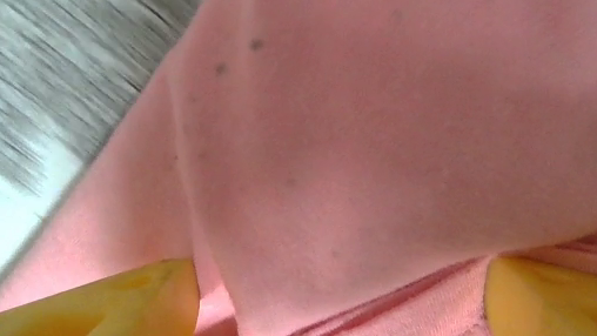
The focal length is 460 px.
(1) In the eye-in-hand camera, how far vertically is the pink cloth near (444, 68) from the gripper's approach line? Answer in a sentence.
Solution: In the wrist camera image, the vertical offset of the pink cloth near (444, 68) from the gripper's pointing line is 4.1 centimetres up.
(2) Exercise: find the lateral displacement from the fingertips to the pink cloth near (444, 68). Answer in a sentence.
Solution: Seen from the wrist camera, the pink cloth near (444, 68) is offset from the fingertips by 1.9 centimetres right.
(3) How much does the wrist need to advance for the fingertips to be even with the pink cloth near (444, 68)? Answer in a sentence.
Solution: Along the gripper's pointing direction, the pink cloth near (444, 68) lies ahead of the fingertips by 1.1 centimetres.
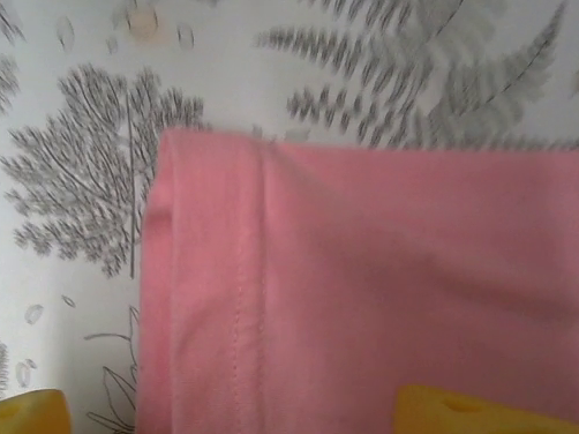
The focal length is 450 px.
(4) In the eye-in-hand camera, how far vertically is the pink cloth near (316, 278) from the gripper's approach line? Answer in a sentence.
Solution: In the wrist camera image, the vertical offset of the pink cloth near (316, 278) from the gripper's pointing line is 1.0 centimetres up.
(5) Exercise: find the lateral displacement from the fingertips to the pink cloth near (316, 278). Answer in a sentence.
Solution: Seen from the wrist camera, the pink cloth near (316, 278) is offset from the fingertips by 2.4 centimetres right.
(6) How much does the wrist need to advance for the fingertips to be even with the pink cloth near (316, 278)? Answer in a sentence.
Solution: Along the gripper's pointing direction, the pink cloth near (316, 278) lies ahead of the fingertips by 3.6 centimetres.
